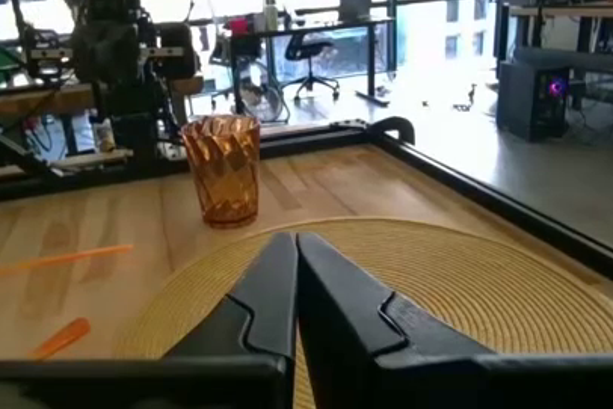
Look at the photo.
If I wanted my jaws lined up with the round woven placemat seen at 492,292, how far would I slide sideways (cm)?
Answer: Should be 18.1 cm to the right.
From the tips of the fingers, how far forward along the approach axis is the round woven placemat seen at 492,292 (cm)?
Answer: Looks like 24.6 cm.
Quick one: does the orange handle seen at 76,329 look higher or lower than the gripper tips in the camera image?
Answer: The orange handle seen at 76,329 is lower in the camera image.
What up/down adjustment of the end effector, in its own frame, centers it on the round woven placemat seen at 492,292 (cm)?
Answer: Go 17.4 cm down.
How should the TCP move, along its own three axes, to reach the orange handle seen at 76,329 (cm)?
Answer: The gripper should go 16.2 cm to the left, 20.5 cm down and 23.7 cm forward.
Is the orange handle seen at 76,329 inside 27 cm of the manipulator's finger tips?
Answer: no
